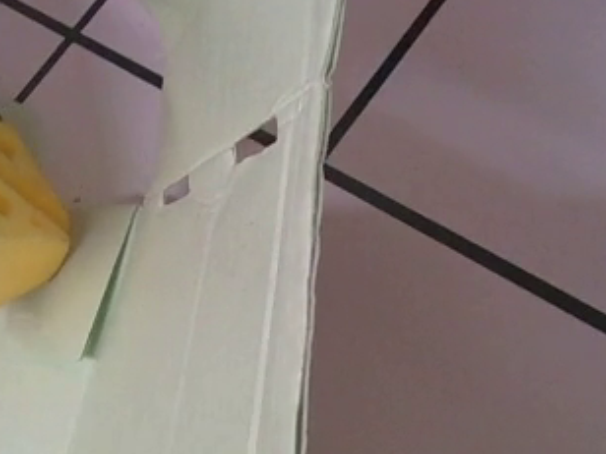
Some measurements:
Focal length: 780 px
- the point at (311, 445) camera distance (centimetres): 17.7
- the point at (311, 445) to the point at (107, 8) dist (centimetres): 15.6
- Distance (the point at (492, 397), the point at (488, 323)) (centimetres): 1.7
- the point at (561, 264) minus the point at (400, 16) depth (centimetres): -4.1
